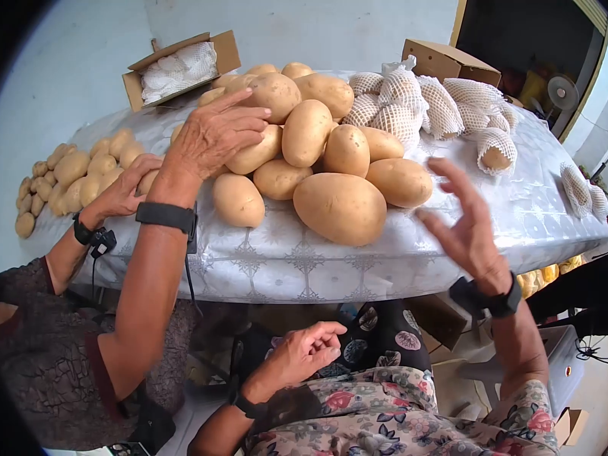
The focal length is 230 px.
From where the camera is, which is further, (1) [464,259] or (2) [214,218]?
(2) [214,218]

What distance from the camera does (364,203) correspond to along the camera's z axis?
25.5cm

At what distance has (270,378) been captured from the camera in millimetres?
249

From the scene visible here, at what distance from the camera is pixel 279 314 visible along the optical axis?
39.51 inches

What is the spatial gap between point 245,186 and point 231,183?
2.0cm

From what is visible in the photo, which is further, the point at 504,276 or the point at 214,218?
the point at 214,218

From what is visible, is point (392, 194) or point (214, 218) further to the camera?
point (214, 218)

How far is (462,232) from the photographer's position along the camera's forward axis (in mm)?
195

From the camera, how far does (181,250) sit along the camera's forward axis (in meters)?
0.232

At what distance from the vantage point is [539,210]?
0.312m

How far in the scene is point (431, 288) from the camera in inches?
13.57

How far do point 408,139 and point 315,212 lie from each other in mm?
252

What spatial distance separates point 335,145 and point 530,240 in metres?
0.407

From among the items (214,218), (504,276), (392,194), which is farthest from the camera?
(214,218)

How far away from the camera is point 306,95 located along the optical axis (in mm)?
352

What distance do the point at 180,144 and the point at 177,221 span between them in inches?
3.44

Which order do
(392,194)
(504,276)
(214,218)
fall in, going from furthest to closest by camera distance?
(214,218)
(392,194)
(504,276)

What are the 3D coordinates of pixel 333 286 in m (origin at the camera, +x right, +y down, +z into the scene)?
(0.044, 0.090, 0.350)

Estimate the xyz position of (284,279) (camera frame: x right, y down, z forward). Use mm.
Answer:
(-30, 77, 345)

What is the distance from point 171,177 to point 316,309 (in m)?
0.870

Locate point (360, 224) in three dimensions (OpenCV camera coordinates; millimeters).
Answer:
(64, -4, 259)

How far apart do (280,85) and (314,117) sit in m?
0.072

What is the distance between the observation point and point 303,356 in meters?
0.271
